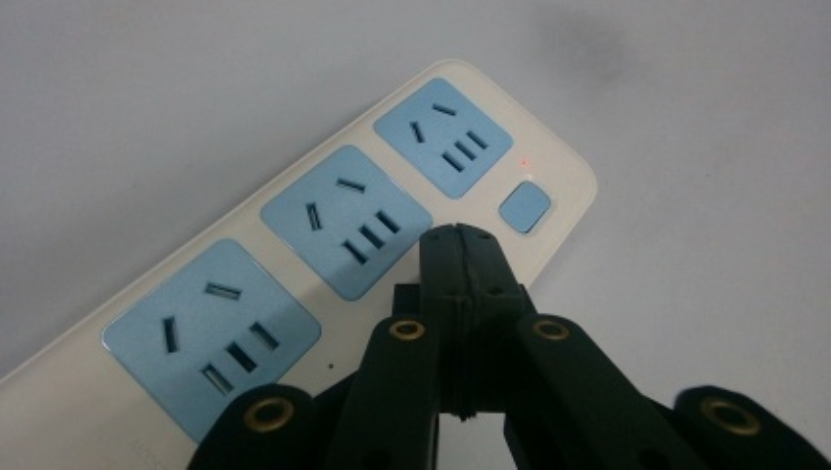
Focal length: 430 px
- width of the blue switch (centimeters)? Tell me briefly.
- Roughly 1.1 centimetres.
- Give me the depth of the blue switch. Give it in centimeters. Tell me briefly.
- Close to 12.9 centimetres.
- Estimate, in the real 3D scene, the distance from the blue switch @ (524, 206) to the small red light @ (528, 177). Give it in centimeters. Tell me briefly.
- They're about 1.1 centimetres apart.
